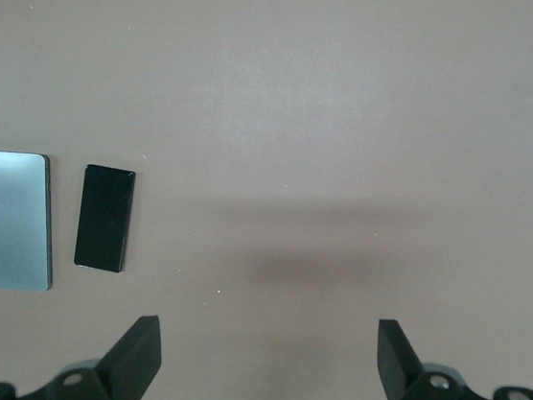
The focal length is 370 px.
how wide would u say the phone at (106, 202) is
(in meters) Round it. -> 0.07 m
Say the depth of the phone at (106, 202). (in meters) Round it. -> 0.55 m
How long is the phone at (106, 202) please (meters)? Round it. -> 0.15 m
